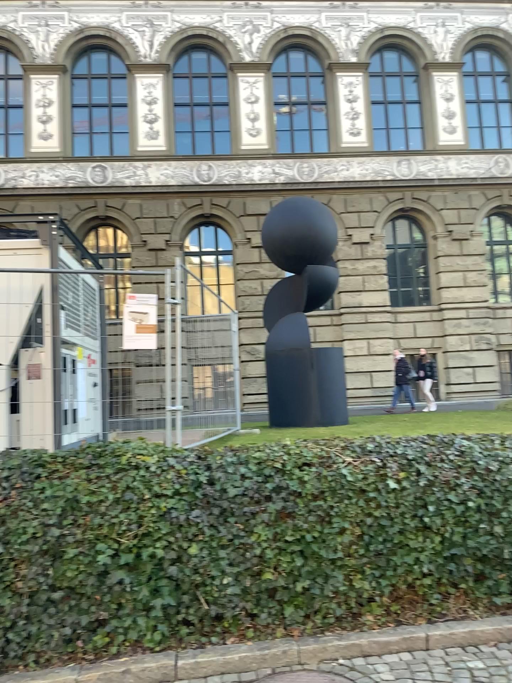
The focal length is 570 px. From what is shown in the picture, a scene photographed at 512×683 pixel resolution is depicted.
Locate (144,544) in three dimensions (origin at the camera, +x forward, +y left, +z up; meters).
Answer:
(3.74, 0.73, -1.39)

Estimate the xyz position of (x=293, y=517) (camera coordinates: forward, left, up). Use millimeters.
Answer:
(3844, -261, -1244)

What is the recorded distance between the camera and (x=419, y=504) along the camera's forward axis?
155 inches

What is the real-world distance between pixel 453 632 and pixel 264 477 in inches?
60.9

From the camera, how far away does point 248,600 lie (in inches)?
148

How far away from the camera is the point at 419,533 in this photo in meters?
3.90

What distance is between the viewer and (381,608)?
152 inches

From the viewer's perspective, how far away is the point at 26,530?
3674 mm

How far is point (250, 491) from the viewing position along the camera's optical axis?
3877mm

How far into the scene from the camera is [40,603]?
11.9ft

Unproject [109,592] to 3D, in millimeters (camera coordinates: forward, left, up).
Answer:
(3693, 949, -1682)

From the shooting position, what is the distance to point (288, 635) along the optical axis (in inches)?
145

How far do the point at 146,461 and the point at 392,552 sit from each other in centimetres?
180

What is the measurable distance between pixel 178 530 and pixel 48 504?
89cm

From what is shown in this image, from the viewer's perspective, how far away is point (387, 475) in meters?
3.97
